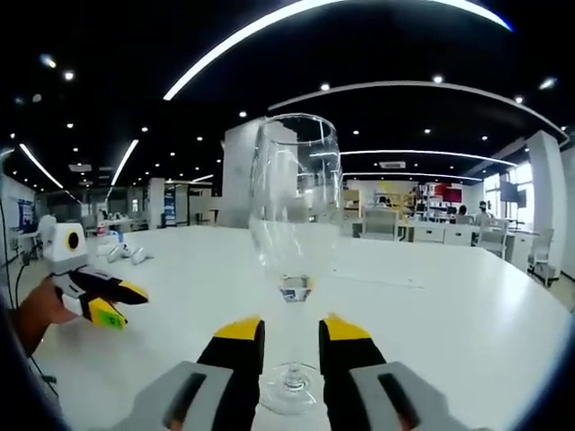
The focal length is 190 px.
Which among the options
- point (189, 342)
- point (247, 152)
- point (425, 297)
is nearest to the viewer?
point (189, 342)

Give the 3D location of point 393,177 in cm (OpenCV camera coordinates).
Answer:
(282.2, -140.3, 452.5)

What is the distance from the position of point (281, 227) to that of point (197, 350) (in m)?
0.206

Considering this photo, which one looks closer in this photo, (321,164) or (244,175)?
(321,164)

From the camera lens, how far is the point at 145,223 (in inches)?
182.60

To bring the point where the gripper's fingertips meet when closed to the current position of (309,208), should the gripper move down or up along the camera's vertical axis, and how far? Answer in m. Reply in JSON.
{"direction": "up", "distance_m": 0.065}

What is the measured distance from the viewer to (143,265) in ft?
1.559

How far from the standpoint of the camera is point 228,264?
0.557 metres

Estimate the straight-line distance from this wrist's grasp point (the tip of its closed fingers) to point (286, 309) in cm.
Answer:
19.4

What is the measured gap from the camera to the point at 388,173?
455.4 centimetres

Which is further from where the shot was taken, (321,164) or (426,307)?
(426,307)

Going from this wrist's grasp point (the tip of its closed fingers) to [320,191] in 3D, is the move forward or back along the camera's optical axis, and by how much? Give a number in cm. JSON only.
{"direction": "back", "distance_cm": 4.0}

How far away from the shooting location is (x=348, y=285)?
396mm

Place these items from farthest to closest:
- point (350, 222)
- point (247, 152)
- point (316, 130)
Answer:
point (247, 152)
point (350, 222)
point (316, 130)

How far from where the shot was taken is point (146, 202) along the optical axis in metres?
4.648

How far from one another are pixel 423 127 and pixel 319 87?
2.385 metres

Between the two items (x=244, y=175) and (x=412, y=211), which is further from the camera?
(x=412, y=211)

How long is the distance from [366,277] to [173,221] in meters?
5.819

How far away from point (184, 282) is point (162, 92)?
295.3 centimetres

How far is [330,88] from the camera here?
2200 millimetres

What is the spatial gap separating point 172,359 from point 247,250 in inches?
24.58

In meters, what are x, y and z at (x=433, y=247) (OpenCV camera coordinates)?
(0.687, 0.089, 0.719)

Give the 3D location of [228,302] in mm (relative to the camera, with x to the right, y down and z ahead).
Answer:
(-112, 135, 320)

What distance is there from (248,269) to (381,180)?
16.482 feet

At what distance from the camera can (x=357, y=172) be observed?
15.452 feet

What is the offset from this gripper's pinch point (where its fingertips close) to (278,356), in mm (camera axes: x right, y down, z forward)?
(-25, 94, 58)

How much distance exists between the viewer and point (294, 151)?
0.086m
